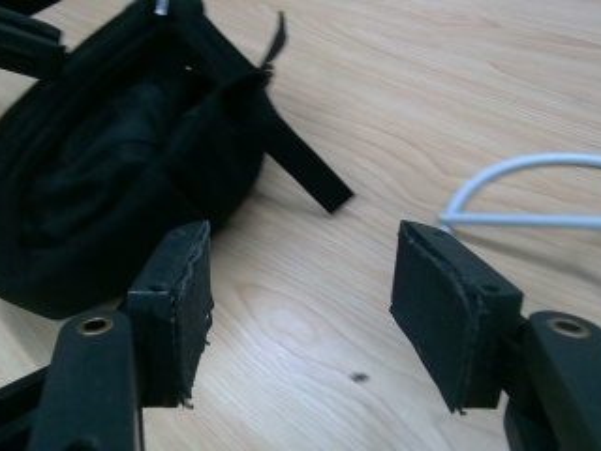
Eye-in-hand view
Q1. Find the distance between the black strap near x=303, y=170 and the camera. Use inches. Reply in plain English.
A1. That's 8.0 in.

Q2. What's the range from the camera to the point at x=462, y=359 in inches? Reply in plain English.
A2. The camera is 3.0 in from the point at x=462, y=359.

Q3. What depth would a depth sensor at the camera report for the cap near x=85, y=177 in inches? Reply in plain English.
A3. Approximately 8.2 in.

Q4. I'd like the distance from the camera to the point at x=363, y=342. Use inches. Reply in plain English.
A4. 6.8 in, roughly.

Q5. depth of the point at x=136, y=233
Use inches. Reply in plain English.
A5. Close to 7.0 in.

